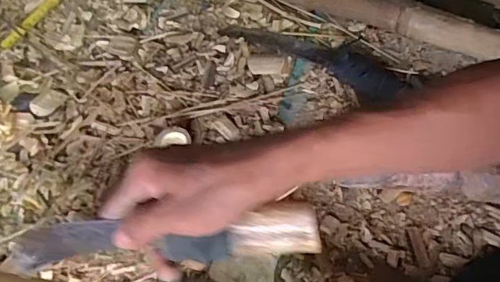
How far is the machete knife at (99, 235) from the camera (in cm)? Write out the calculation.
Opposite edges: (11, 254), (319, 225)
Actual size across the line of sight ~ 23.2 cm
Size in pixels = sqrt((319 - 11)**2 + (254 - 225)**2) = 309 px
Focal length ~ 480 px
Depth = focal length * actual size / size in pixels = 480 * 23.2 / 309 = 36.0 cm
